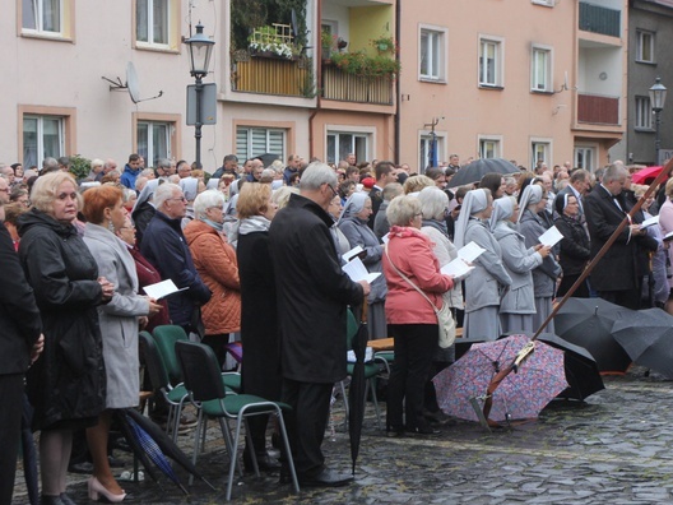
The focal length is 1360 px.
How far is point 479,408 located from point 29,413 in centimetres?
427

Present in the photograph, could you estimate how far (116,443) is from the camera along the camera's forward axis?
952cm

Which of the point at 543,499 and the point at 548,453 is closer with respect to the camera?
the point at 543,499

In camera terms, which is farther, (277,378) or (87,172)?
(87,172)

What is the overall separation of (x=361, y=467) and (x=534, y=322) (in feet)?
16.2

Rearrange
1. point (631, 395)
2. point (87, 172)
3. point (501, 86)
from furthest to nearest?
1. point (501, 86)
2. point (87, 172)
3. point (631, 395)

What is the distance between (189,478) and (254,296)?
1.25 metres

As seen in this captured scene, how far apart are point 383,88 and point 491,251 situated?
75.2ft

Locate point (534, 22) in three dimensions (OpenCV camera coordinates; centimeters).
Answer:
(600, -697, 4128)

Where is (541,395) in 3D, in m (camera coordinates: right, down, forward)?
(1.62, 1.14, 10.80)

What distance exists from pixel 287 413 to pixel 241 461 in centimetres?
78

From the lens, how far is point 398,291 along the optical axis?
10.4 metres

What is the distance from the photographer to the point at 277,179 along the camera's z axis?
56.8 ft

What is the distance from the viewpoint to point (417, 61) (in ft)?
118

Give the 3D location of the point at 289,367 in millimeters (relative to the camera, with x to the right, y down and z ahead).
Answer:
(-293, 726, 8567)

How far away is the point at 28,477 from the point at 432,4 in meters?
30.7

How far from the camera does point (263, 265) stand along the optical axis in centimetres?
894

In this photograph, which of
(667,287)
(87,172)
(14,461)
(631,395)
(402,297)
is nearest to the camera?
(14,461)

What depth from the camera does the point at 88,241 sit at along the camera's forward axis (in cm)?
812

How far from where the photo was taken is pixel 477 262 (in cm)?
1215

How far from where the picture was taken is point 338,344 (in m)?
8.61

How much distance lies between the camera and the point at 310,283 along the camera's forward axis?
28.0 feet

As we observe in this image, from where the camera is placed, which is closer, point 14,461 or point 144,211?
point 14,461
